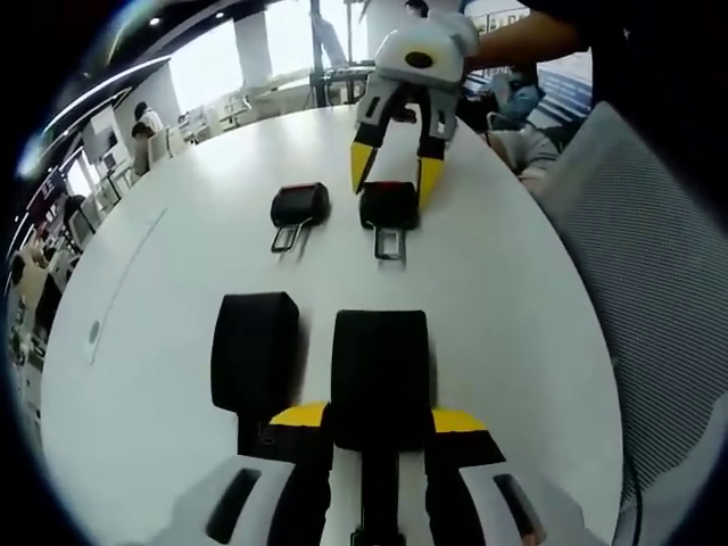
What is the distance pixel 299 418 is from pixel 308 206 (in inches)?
6.73

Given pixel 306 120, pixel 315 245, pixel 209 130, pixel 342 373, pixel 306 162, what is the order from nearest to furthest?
pixel 342 373 → pixel 315 245 → pixel 306 162 → pixel 306 120 → pixel 209 130

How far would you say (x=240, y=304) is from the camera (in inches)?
5.21

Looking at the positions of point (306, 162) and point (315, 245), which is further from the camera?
point (306, 162)

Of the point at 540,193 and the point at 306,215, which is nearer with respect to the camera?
the point at 306,215

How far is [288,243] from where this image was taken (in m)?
0.194

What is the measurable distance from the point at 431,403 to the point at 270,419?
3.65 inches

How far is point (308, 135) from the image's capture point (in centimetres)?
36.6

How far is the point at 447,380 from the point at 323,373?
0.076 metres

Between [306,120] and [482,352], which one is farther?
[306,120]

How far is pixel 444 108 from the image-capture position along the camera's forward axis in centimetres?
17.9

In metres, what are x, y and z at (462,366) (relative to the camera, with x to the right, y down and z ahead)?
(0.056, 0.048, 0.138)

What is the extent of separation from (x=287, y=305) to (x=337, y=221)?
4.22 inches

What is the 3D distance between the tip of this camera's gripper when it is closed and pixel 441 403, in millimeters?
39

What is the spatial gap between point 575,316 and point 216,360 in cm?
26.6

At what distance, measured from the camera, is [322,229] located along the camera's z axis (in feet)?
0.686

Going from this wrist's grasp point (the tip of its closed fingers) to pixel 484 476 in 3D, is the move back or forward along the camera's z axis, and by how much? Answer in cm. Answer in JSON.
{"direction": "back", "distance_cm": 6.9}

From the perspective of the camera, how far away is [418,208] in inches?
8.72

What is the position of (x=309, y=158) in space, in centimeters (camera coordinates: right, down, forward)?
(-9.1, -18.9, 30.0)

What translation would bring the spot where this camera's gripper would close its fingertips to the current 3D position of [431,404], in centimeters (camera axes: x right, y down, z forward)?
(3.1, 0.8, 1.1)

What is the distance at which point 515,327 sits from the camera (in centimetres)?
15.0

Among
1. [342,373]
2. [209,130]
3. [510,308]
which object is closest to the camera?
[342,373]

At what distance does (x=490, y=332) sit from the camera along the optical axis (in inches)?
5.88

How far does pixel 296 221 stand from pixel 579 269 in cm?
29.0

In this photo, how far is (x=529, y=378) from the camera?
129mm

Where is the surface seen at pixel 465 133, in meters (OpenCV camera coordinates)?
(0.176, -0.298, 0.362)

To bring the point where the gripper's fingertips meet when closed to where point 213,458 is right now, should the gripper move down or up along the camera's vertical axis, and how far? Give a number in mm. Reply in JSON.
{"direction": "down", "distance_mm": 53}
